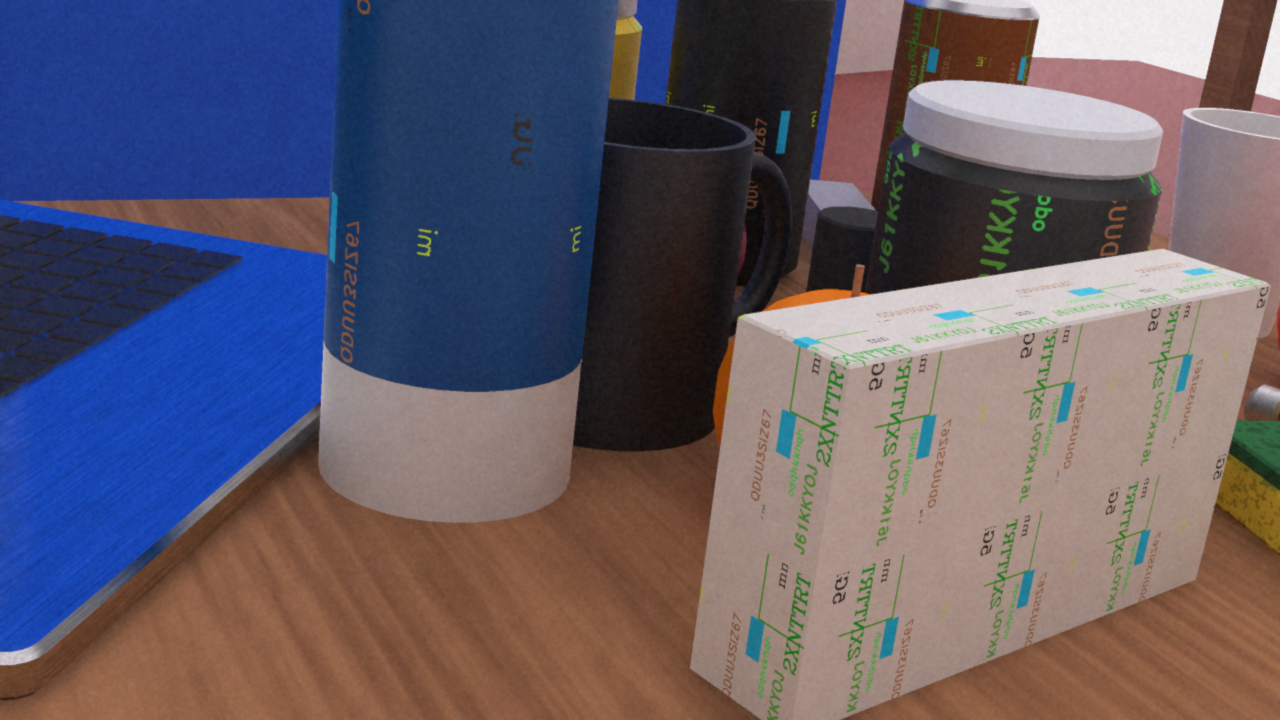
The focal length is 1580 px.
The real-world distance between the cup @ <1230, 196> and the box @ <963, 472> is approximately 37.2 cm.
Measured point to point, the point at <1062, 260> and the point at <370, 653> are 24.4 cm apart.
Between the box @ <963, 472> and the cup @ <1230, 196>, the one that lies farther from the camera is the cup.
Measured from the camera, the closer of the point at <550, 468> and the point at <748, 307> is the point at <550, 468>.
